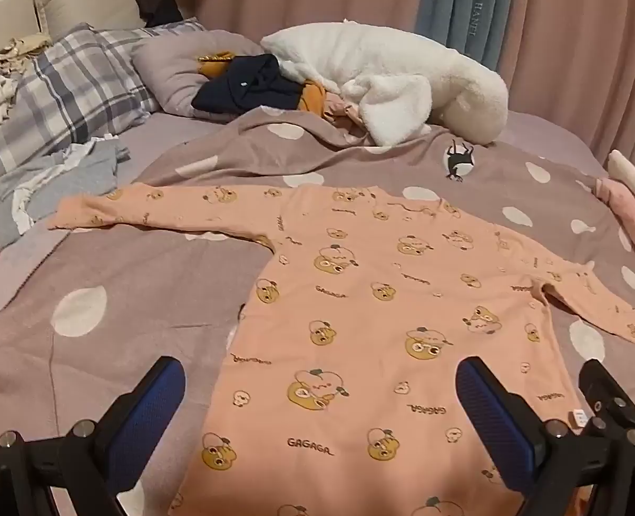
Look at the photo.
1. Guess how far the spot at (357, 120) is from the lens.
602 mm
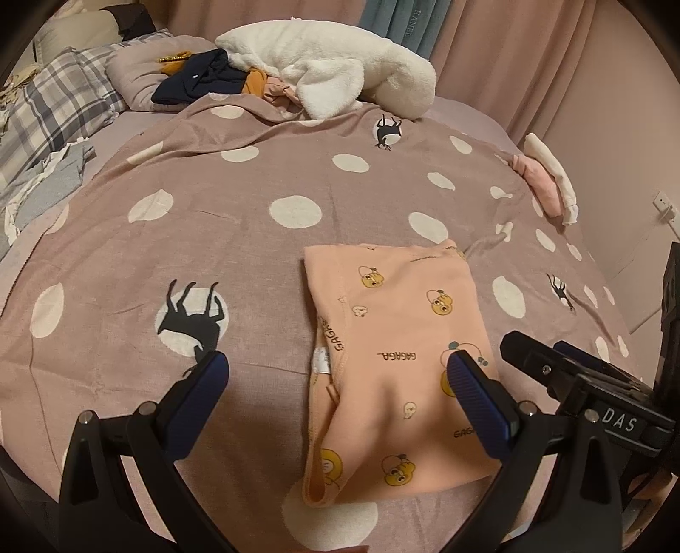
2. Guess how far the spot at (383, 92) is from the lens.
489 mm
